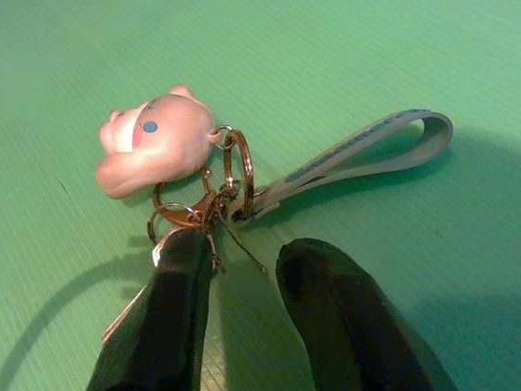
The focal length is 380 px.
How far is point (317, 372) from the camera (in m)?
0.084
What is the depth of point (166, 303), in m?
0.069
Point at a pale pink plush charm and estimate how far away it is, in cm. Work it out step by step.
Pixel: (156, 142)
Edges: (97, 165), (212, 118)
Apparent size = √((212 − 97)² + (165 − 118)²) = 124 px
Real size ≈ 3.9 cm
Distance = focal length × real size ÷ apparent size = 380 × 3.9 ÷ 124 = 12.0 cm
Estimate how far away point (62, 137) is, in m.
0.163
